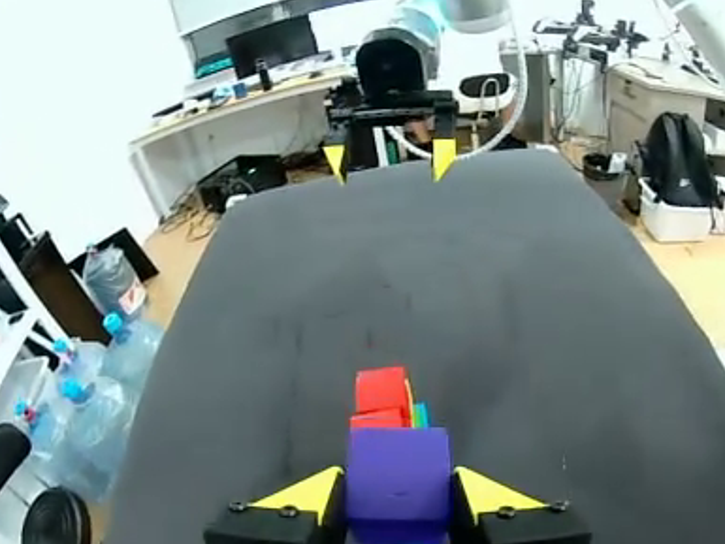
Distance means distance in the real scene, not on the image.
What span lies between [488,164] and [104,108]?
8.739ft

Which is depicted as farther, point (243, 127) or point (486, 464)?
point (243, 127)

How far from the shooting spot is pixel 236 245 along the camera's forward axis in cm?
66.9

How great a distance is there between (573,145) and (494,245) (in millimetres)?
2463

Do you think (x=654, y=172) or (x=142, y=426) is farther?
(x=654, y=172)

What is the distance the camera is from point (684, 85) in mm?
1338

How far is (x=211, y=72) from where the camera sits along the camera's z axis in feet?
9.44

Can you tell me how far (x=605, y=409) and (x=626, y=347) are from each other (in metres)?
0.09

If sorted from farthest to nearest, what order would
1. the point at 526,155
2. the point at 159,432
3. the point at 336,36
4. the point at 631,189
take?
the point at 336,36 → the point at 631,189 → the point at 526,155 → the point at 159,432

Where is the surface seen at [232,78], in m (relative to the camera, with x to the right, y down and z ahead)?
(-1.073, -1.602, 2.850)

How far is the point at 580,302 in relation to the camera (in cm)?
40.7

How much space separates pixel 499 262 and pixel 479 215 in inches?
4.76

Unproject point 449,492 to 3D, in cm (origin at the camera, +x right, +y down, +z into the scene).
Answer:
(2.3, 5.8, 9.2)

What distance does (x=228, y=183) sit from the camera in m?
2.58

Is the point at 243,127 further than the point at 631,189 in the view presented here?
Yes

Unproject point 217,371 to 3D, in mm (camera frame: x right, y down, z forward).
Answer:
(-175, 115, 442)

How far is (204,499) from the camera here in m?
0.31

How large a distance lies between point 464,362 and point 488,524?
1.059 ft

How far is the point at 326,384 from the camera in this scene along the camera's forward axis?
15.56 inches

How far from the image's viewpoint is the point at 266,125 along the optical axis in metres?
3.08

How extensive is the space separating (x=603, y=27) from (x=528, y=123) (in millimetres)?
1094

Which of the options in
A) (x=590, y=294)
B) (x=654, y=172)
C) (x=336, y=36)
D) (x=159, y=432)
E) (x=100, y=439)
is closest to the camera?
(x=159, y=432)

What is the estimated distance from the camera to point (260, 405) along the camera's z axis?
0.39 m
